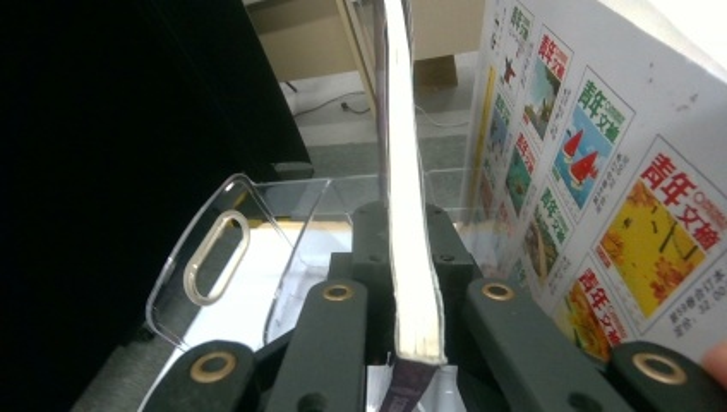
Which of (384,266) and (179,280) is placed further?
(179,280)

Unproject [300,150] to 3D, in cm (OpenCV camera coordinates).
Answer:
(-24.3, -23.0, 147.5)

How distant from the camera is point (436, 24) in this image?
1.341 m

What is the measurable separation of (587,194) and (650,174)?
0.024 m

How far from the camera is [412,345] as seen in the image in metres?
0.063

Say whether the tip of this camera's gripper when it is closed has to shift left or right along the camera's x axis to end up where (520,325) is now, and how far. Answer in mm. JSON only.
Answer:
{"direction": "right", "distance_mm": 18}

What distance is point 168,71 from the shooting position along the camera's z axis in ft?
4.111

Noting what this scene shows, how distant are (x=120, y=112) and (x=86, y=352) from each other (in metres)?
0.711

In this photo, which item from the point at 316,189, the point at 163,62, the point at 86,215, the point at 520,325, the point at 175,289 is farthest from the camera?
the point at 163,62

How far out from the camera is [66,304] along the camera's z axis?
100.6cm

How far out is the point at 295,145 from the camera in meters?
1.458

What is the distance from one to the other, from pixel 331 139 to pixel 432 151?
1.825 ft

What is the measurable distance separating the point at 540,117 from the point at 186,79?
1.383m

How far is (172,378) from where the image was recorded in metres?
0.055

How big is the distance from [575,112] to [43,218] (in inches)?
48.10

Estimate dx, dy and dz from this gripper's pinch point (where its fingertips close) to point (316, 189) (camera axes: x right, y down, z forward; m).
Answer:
(-0.047, -0.024, 0.196)

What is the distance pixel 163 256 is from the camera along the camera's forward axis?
4.251 ft

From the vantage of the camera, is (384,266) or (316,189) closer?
(384,266)

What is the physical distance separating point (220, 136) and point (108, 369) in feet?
2.898

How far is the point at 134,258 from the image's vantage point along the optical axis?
3.903 feet

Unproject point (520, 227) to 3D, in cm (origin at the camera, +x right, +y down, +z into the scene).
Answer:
(6.3, 0.8, 14.8)

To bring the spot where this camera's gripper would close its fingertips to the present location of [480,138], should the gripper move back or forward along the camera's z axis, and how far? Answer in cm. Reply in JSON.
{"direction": "forward", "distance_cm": 8.8}

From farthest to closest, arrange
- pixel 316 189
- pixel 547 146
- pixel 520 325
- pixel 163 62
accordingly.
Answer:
pixel 163 62 > pixel 316 189 > pixel 547 146 > pixel 520 325

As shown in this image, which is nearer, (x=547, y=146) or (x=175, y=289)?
(x=547, y=146)

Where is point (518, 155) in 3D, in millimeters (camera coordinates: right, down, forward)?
(62, -21, 147)

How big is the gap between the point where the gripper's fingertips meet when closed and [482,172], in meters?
0.108

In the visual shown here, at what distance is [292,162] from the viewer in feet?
5.004
